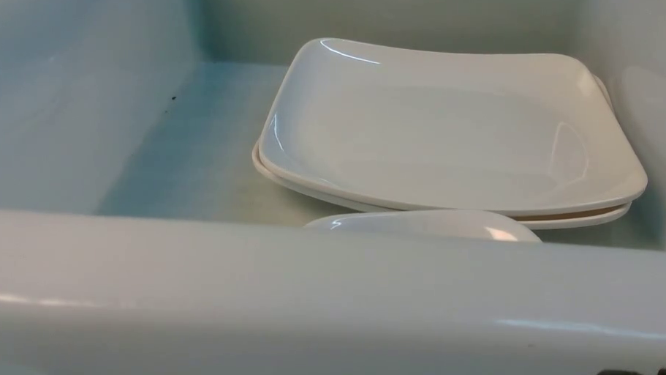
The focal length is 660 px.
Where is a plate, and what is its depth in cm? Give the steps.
Pixel: (406, 130)
Endpoints: (268, 117), (627, 142)
Span in the image = sqrt((627 - 268)**2 + (142 - 117)**2) = 360 px
Real span ~ 23.6 cm
Distance = focal length * real span / span in the image = 660 * 23.6 / 360 = 43.3 cm
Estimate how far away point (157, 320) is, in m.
0.129
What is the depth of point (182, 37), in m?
0.539
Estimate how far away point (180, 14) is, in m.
0.532
